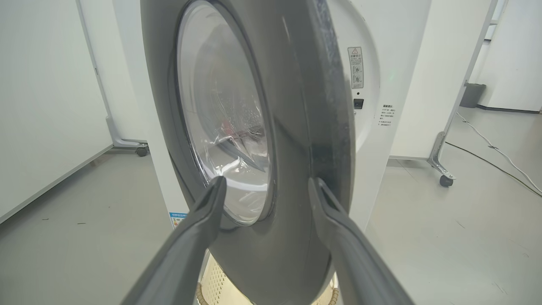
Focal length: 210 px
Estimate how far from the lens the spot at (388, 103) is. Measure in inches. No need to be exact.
Roughly 15 inches.

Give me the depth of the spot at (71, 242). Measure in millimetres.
Around 594 millimetres.

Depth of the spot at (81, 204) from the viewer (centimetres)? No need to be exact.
That's 73 centimetres.

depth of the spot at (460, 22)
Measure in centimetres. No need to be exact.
Estimated at 75 centimetres.

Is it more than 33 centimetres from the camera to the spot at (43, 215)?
yes

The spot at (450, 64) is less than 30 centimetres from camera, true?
no

